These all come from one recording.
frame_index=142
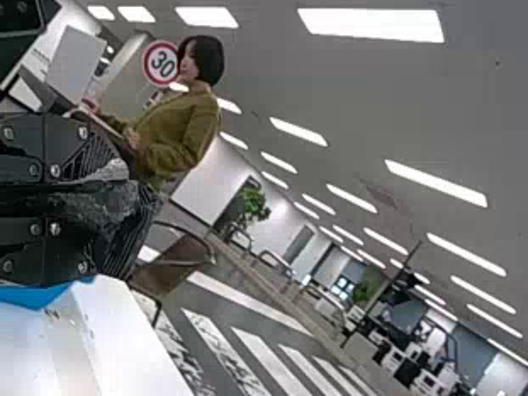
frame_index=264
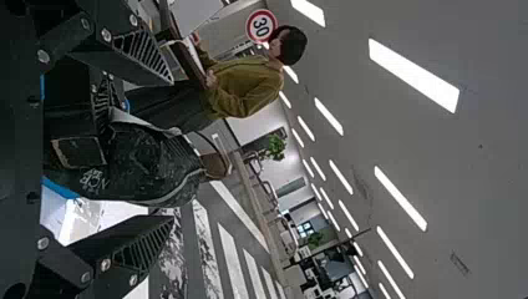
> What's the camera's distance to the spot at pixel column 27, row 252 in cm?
9 cm.
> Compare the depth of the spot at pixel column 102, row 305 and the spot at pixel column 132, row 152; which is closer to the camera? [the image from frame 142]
The spot at pixel column 102, row 305.
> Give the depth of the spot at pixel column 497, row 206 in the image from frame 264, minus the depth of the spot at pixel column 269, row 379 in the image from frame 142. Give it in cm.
-65 cm.
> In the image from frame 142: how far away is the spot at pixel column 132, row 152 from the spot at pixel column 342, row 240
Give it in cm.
653 cm.
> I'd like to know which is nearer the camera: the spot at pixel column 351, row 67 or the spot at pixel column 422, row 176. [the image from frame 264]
The spot at pixel column 422, row 176.
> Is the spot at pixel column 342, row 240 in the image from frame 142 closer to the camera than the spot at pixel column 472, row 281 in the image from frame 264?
No.
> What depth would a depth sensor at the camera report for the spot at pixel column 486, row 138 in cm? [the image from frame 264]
226 cm.
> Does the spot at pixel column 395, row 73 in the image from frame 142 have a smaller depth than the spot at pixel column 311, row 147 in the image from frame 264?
Yes.
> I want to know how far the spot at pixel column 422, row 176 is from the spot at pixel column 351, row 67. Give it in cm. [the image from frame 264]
185 cm.
